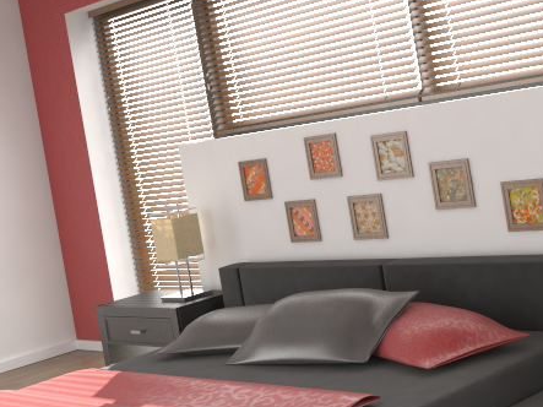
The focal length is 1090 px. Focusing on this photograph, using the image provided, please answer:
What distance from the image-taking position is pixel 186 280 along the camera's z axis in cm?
637

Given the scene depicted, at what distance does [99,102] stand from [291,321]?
289cm

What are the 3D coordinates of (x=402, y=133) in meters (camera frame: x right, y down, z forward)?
(0.56, -0.30, 4.66)

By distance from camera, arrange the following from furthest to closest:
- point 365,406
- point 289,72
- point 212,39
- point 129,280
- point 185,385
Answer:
point 129,280 > point 212,39 > point 289,72 > point 185,385 > point 365,406

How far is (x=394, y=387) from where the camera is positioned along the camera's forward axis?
3.63 m

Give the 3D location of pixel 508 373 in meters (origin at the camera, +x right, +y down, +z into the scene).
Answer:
(0.78, 0.56, 3.66)

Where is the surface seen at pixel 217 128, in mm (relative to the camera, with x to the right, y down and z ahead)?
(-300, -418, 6005)

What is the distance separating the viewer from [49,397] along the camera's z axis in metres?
4.07

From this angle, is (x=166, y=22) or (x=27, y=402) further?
(x=166, y=22)

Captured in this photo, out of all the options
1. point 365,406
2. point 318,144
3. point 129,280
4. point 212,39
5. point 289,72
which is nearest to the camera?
point 365,406

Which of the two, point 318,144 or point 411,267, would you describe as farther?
point 318,144

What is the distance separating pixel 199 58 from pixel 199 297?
4.46ft

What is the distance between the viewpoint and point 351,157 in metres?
4.91

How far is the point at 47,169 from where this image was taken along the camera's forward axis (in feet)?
22.8

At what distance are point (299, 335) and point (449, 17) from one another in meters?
1.62

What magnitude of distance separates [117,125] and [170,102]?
566 mm

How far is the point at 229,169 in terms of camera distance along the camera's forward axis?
5.52 m

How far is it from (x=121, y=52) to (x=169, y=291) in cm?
158

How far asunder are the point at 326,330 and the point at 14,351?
3.23 m

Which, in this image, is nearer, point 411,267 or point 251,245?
point 411,267

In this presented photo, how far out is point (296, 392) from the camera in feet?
11.7

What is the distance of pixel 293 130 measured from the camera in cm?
514

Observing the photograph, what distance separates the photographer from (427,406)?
133 inches
